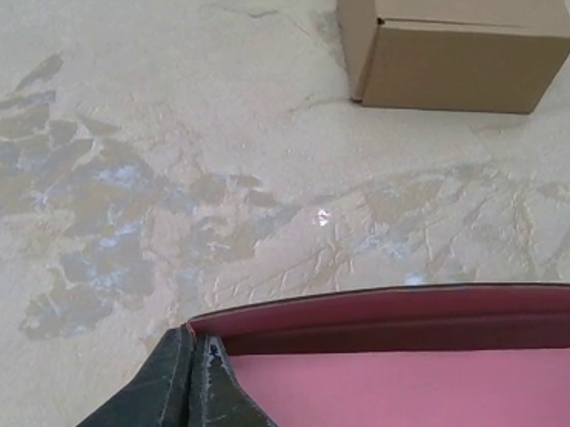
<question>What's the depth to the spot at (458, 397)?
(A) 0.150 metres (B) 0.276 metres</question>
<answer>(A) 0.150 metres</answer>
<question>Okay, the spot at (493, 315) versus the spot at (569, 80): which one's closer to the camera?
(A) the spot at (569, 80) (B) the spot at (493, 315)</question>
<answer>(B) the spot at (493, 315)</answer>
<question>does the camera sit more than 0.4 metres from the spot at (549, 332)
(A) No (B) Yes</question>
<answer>(A) No</answer>
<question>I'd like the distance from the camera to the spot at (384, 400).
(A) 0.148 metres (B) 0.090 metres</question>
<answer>(A) 0.148 metres</answer>
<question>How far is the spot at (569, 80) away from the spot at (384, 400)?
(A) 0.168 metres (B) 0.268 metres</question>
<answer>(B) 0.268 metres</answer>
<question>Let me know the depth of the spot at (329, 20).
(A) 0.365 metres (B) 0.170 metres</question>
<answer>(A) 0.365 metres</answer>
